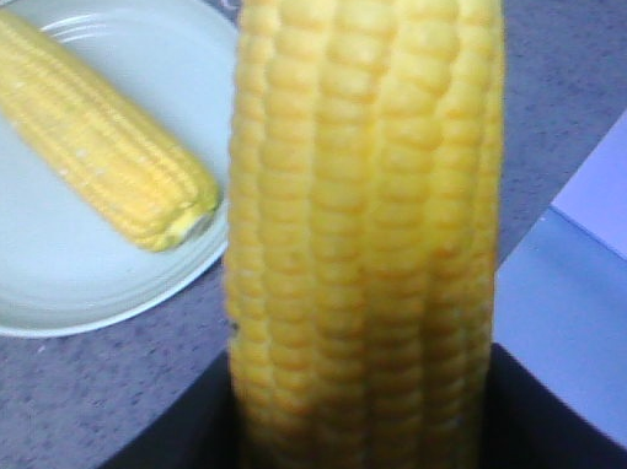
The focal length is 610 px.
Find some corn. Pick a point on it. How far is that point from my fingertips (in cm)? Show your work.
Where the fingertips would meet: at (358, 387), depth: about 12.0 cm
Corn: at (96, 139), depth: about 29.4 cm
Forward = object depth - fingertip depth = 29.4 - 12.0 = 17.4 cm
Right of the fingertips: about -12.6 cm
Down from the fingertips: about -7.7 cm
Total distance = sqrt(forward^2 + right^2 + down^2) = sqrt(17.4^2 + (-12.6)^2 + (-7.7)^2) = 22.8 cm
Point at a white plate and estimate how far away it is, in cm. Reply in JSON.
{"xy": [58, 274], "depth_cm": 29.9}
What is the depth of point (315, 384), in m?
0.088
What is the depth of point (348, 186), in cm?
8.2
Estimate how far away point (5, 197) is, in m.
0.314
